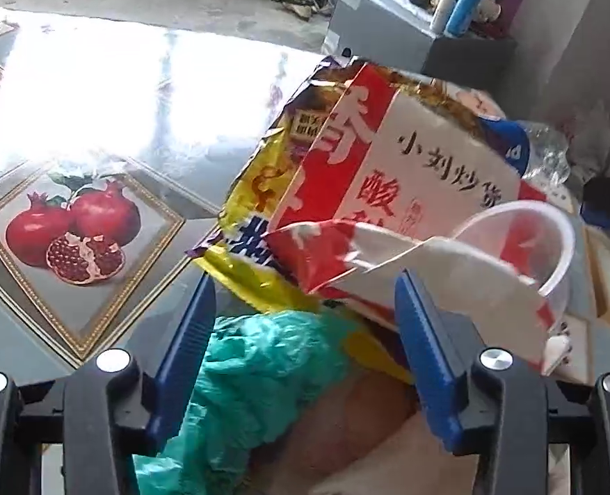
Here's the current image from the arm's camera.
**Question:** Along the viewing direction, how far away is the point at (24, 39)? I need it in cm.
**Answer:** Roughly 33.2 centimetres from the viewpoint.

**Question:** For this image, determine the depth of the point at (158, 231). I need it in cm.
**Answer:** Depth: 24.0 centimetres.

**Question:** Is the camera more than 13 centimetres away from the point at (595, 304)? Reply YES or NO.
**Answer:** YES

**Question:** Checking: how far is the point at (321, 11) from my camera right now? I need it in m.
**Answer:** About 1.870 metres.

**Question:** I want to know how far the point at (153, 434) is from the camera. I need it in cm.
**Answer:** 6.7 centimetres from the camera.

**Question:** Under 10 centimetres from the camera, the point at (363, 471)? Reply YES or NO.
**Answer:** NO

